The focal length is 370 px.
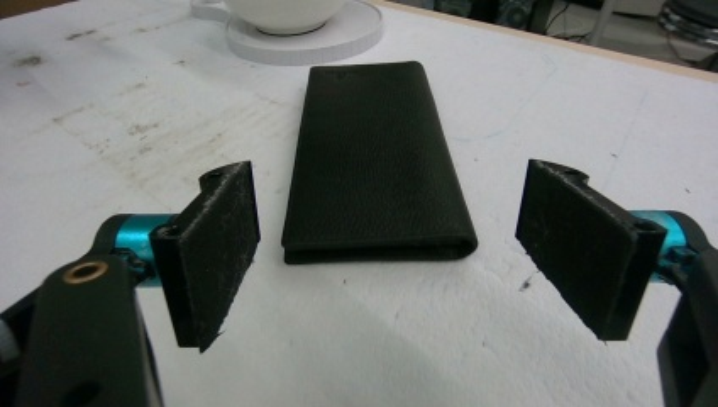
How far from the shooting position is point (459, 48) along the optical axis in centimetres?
36.0

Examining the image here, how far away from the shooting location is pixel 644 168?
227 mm

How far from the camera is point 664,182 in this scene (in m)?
0.218

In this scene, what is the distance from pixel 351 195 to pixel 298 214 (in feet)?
0.095

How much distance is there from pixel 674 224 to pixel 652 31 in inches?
100.24

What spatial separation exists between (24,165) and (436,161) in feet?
0.887

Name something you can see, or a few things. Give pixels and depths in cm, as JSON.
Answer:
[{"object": "wallet", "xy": [373, 161], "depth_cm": 21.3}]

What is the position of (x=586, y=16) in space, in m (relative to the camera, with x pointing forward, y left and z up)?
(2.021, -1.270, 1.043)

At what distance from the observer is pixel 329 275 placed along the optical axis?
17.7 centimetres

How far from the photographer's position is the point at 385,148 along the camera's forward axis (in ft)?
0.727

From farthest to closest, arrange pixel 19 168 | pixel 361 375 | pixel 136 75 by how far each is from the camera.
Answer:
pixel 136 75, pixel 19 168, pixel 361 375

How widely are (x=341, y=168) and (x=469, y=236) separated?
8.1 cm

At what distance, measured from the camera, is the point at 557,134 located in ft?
0.834

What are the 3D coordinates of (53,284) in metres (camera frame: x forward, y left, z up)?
(0.063, 0.053, -0.014)

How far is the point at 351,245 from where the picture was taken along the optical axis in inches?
6.78

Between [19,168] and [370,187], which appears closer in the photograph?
[370,187]

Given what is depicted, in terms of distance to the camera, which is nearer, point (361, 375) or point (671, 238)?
point (671, 238)

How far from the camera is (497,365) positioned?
14.6 centimetres
